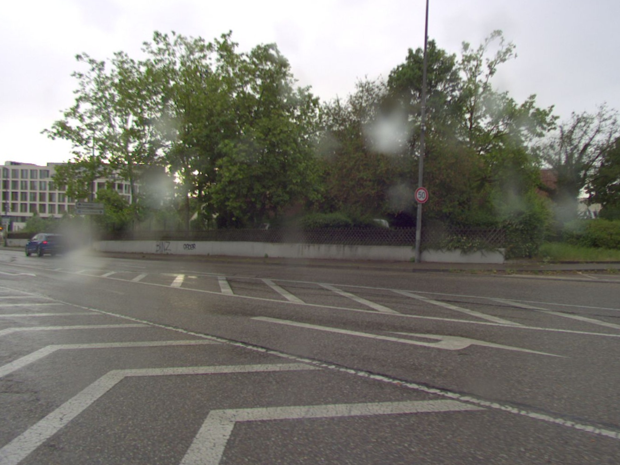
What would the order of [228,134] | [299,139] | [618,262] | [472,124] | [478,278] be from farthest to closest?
1. [299,139]
2. [228,134]
3. [472,124]
4. [618,262]
5. [478,278]

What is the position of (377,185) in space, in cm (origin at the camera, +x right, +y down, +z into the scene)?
(275, -185, 1884)

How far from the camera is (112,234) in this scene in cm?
3786

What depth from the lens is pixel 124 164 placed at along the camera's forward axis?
3355 cm

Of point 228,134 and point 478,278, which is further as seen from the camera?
point 228,134

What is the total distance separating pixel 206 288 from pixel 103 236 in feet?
98.9

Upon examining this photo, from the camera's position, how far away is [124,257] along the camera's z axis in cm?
3110

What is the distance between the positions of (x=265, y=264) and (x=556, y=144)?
1438 centimetres

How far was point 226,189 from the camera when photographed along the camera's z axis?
2530 centimetres

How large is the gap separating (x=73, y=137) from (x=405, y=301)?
36112mm

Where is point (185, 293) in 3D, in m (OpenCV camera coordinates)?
(-3.01, 1.45, 11.63)

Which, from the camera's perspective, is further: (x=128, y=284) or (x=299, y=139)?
(x=299, y=139)

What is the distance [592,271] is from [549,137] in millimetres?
10121

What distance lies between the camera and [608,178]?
23.1 meters

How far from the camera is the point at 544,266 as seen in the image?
14763 millimetres

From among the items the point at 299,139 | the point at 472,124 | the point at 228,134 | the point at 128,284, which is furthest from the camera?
the point at 299,139

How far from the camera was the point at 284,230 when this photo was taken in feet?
84.9

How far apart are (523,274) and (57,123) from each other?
34.8 meters

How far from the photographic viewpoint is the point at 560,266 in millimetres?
13957

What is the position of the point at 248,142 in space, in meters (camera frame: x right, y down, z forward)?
(-3.24, -4.68, 25.29)

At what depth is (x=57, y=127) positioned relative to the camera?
3584cm

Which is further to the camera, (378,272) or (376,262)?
(376,262)

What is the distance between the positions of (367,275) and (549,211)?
6.86m
